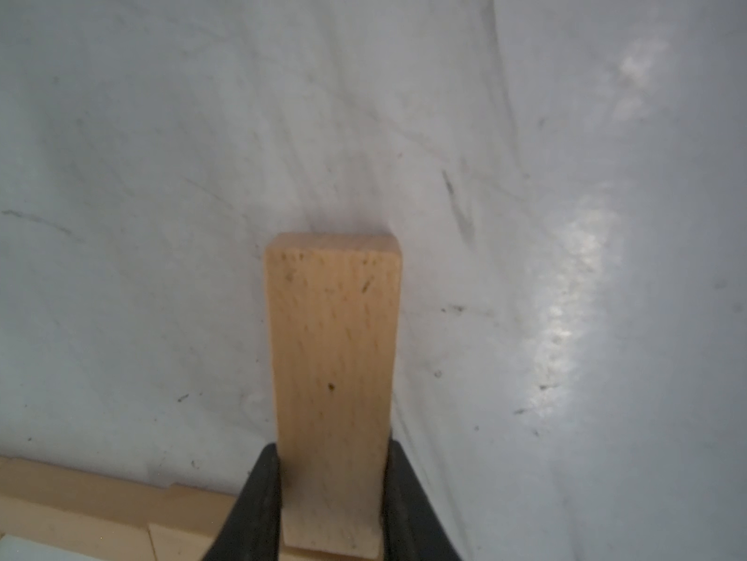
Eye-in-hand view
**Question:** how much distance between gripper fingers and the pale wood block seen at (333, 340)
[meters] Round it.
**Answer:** 0.05 m

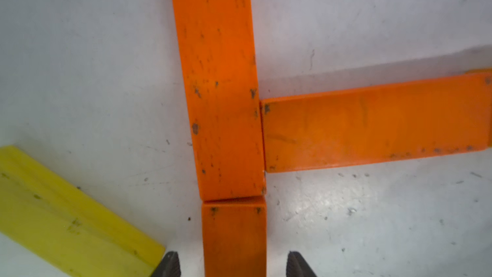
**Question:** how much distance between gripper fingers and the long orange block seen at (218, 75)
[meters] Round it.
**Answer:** 0.07 m

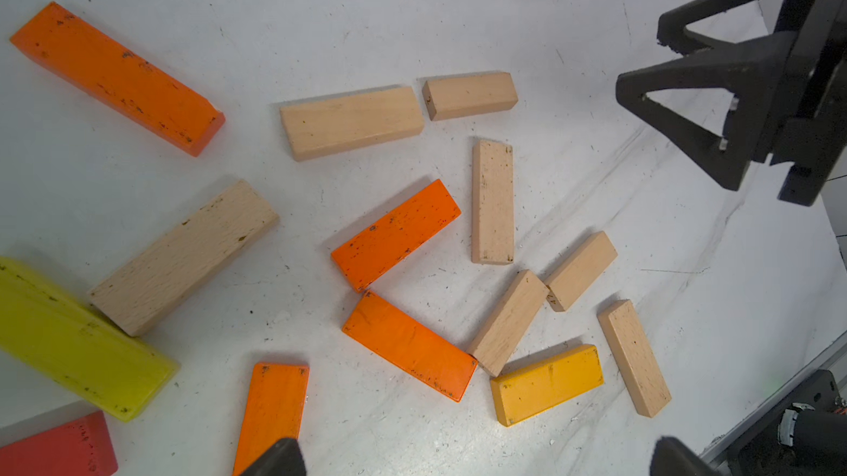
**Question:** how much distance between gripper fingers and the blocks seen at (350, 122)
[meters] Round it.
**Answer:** 0.21 m

